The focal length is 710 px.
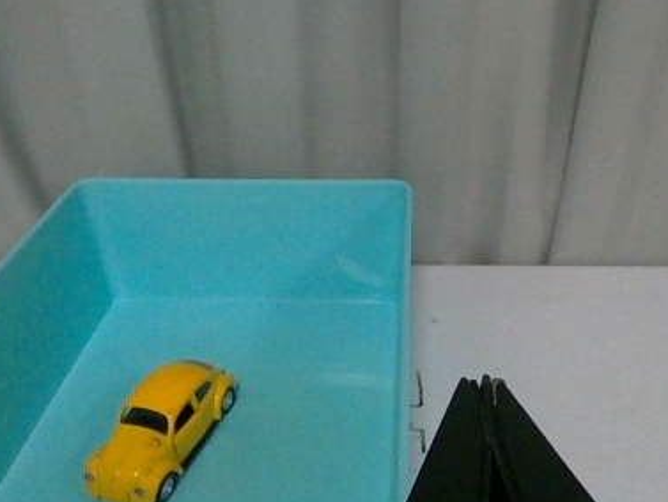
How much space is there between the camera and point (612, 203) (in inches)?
21.26

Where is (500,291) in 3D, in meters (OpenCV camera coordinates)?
(0.134, 0.033, 0.560)

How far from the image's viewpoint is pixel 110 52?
1.636 feet

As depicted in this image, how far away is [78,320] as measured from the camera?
51.3 cm

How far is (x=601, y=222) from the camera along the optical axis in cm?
55.3

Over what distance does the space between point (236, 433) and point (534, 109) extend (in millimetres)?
303

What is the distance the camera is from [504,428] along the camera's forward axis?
0.277ft

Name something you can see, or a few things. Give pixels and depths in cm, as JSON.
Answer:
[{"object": "yellow beetle toy", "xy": [160, 430], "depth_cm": 40.2}, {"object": "blue bin", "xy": [371, 211], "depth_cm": 50.5}]

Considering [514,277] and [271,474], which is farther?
[514,277]

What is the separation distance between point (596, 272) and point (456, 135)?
17.6 cm

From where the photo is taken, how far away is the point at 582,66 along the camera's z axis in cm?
49.0

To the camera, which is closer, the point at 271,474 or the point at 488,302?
the point at 271,474

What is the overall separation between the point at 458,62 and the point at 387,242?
13.7 cm

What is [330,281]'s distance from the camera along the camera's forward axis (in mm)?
544

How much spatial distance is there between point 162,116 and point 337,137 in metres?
0.13

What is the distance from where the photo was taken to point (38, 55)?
0.52 meters

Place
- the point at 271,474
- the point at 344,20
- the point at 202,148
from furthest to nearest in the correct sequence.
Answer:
the point at 202,148
the point at 344,20
the point at 271,474

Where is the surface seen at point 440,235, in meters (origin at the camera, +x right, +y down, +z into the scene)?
(0.088, -0.013, 0.578)
